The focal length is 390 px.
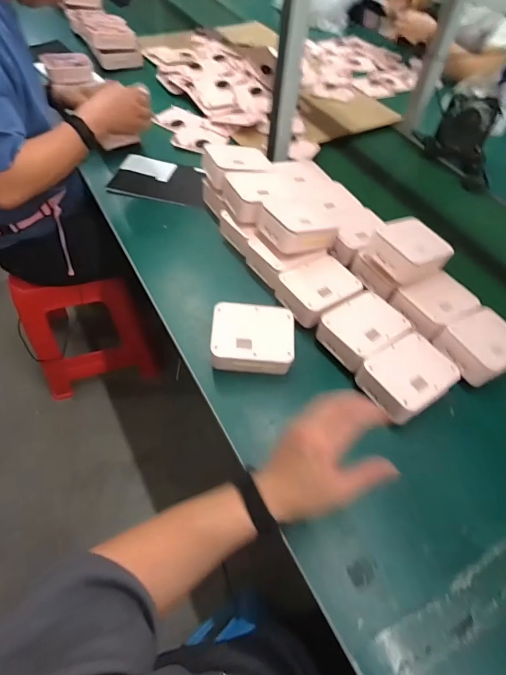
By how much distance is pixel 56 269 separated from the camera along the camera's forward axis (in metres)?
0.951

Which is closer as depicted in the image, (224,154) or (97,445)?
(224,154)

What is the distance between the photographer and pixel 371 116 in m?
1.103

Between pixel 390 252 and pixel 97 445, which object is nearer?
pixel 390 252

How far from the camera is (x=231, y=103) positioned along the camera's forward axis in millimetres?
1073

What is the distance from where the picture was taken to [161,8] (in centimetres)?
212.5

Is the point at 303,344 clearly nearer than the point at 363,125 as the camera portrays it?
Yes

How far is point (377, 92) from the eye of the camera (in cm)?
123.0

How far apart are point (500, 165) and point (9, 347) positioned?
1.617 metres

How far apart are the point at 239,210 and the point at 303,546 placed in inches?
21.53

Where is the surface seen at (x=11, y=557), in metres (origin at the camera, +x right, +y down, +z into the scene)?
(-0.667, 0.607, 1.091)

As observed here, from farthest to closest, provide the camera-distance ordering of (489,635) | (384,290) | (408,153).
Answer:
(408,153), (384,290), (489,635)

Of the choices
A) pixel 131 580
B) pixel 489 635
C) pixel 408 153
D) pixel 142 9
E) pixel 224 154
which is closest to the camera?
pixel 131 580

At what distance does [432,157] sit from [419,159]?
0.033 meters

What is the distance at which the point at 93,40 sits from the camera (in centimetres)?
115.5

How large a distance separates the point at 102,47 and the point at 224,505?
135.1 centimetres

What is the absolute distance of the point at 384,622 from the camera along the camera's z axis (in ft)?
1.475

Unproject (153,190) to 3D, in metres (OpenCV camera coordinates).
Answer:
(-0.227, -0.338, 0.904)

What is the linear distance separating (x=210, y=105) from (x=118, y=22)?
1.426ft

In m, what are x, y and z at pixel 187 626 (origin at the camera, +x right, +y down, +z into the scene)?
(-0.164, 0.730, 0.997)

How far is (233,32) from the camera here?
1463 millimetres

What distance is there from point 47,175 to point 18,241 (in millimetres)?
259

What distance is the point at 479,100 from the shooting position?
3.114 ft
